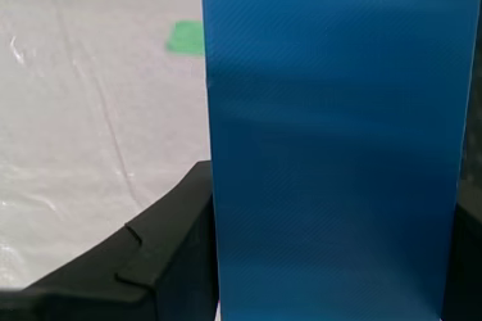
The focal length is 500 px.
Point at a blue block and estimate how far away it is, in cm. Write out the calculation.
Pixel: (340, 55)
Edge pixels: (214, 181), (457, 172)
Span in pixels = √((457 - 214)² + (181 - 172)²) = 243 px
True span ≈ 3.9 cm
Distance = focal length × true span / span in pixels = 500 × 3.9 / 243 = 8.0 cm
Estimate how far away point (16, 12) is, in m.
0.26
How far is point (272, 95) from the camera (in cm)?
7.6
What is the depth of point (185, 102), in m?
0.28
